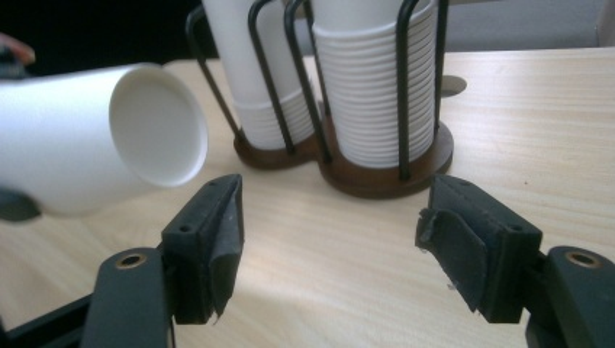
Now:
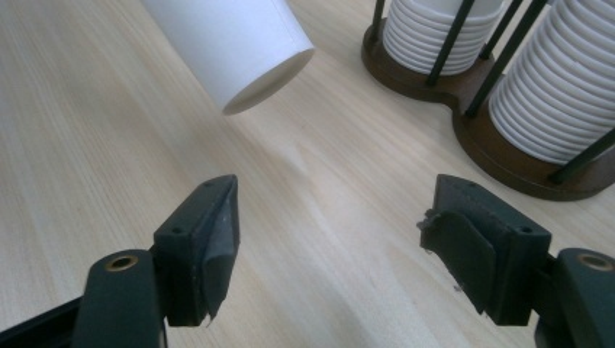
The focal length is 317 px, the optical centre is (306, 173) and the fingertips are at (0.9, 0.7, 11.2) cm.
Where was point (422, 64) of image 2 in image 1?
[277, 142]
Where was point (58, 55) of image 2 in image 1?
out of view
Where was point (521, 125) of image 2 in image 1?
[359, 151]
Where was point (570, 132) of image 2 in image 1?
[387, 140]
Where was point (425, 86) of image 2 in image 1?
[289, 156]
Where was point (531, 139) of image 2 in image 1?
[372, 157]
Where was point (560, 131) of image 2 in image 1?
[381, 142]
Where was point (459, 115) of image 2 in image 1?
[321, 164]
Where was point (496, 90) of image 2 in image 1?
[336, 136]
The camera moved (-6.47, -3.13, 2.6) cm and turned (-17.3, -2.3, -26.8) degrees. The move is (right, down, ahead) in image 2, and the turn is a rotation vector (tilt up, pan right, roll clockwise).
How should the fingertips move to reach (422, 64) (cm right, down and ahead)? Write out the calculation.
Match in image 1: (277, 142)
Lens distortion: small
With the camera's turn undone = (277, 142) rotated by (17.3, 2.3, 26.8) degrees = (329, 35)
Parallax in x = 329 - 422 = -93 px
Pixels from centre = 329 - 306 = 23 px
Depth = (focal length * move right - pixels from centre * move ahead) / parallax = (317 * (-6.47) - 23 * 2.6) / (-93) = (-2050.99 - 59.8) / (-93) = -2110.79 / (-93) = 22.7 cm
Right of the camera = (x - centre x) * depth / focal length = (422 - 306) * 22.7 / 317 = 8.3 cm
Down from the camera = (y - centre y) * depth / focal length = (64 - 173) * 22.7 / 317 = -7.8 cm
Offset = (right, down, depth) - fingertips = (8.3, -7.8, 22.7) - (0.9, 0.7, 11.2) = (7.4, -8.5, 11.5) cm
Between the fingers? no
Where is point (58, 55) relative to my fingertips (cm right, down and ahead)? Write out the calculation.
Match in image 1: out of view, so can't triangulate
Depth ~ 25.1 cm
Right of the camera ~ -19.9 cm
Down from the camera ~ -9.5 cm
Offset = (right, down, depth) - fingertips = (-19.9, -9.5, 25.1) - (0.9, 0.7, 11.2) = (-20.8, -10.2, 13.9) cm
Between the fingers? no
